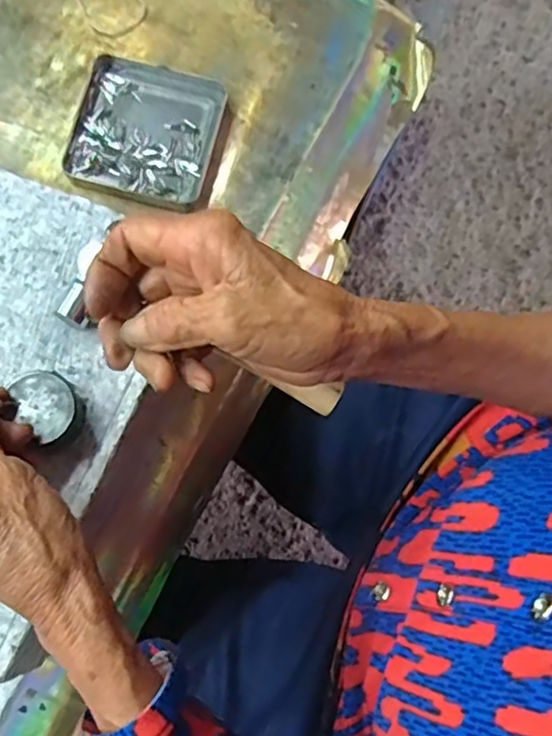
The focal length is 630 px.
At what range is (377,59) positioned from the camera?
508mm

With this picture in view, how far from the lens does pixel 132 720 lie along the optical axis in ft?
0.758

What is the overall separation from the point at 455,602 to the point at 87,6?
1.591 ft

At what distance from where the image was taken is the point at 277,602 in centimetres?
43.3

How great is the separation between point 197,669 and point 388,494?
18.8 centimetres

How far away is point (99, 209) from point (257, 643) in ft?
0.977

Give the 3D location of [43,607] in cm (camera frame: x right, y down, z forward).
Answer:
(-9.2, 9.6, 23.5)

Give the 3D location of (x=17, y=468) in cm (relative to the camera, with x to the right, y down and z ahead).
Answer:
(-10.6, 4.2, 24.8)

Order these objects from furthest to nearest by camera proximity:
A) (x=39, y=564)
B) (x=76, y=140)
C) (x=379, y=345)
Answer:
(x=76, y=140) → (x=379, y=345) → (x=39, y=564)

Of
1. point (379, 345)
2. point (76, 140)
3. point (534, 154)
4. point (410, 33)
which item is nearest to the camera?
point (379, 345)

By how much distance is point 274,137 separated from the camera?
47.5cm

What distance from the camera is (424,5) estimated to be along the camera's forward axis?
123.6 centimetres

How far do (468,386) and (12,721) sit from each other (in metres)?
0.323

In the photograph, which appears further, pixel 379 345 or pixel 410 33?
pixel 410 33

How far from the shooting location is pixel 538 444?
31.8cm

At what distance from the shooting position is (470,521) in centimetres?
31.5

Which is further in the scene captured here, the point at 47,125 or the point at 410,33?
the point at 410,33

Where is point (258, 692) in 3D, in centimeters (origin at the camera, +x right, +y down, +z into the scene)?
(-1.2, 22.0, 40.1)

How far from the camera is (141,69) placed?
478 millimetres

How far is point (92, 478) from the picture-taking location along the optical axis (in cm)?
31.4

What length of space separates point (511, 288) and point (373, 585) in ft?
2.647

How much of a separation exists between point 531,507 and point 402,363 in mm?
87
